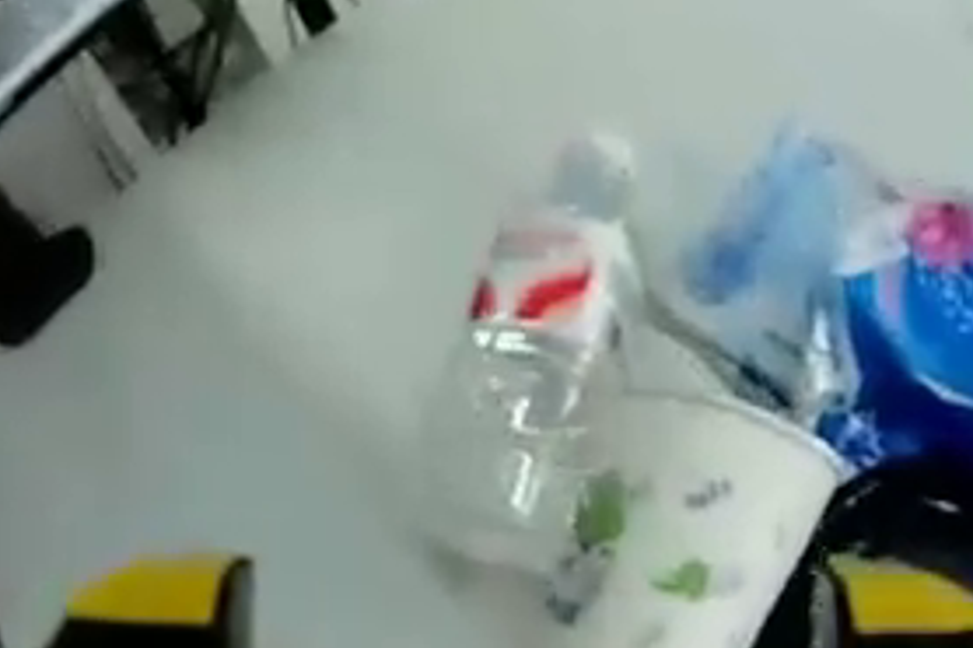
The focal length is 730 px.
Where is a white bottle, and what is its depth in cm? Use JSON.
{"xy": [530, 376], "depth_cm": 22.4}
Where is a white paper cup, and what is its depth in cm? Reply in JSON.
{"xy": [701, 509], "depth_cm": 16.7}
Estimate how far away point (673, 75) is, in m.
0.40
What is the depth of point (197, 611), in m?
0.08
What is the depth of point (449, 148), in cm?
40.6
